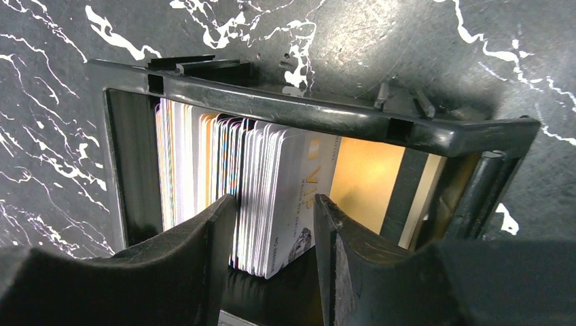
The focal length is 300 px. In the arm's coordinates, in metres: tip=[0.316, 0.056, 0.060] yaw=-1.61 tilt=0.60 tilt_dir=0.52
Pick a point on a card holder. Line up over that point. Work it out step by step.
Card holder: at (450, 156)
Going straight down, the gripper lands at: (272, 200)
Error right in the picture ≈ 0.070 m
Error up in the picture ≈ 0.040 m
Picture right, in the arm's axes = (cos(yaw), sin(yaw)) = (cos(-1.61), sin(-1.61)) = (-0.039, -0.999)
Picture up, in the arm's axes = (-sin(yaw), cos(yaw)) = (0.999, -0.039)
Move = error right × picture right + error up × picture up = 0.070 × (-0.039, -0.999) + 0.040 × (0.999, -0.039) = (0.037, -0.071) m
Goal = tip + move = (0.316, 0.056) + (0.037, -0.071) = (0.353, -0.015) m
Length of the move = √(0.037² + (-0.071)²) = 0.080 m
Lined up already (within 0.02 m)? 0.080 ≥ 0.02, so no
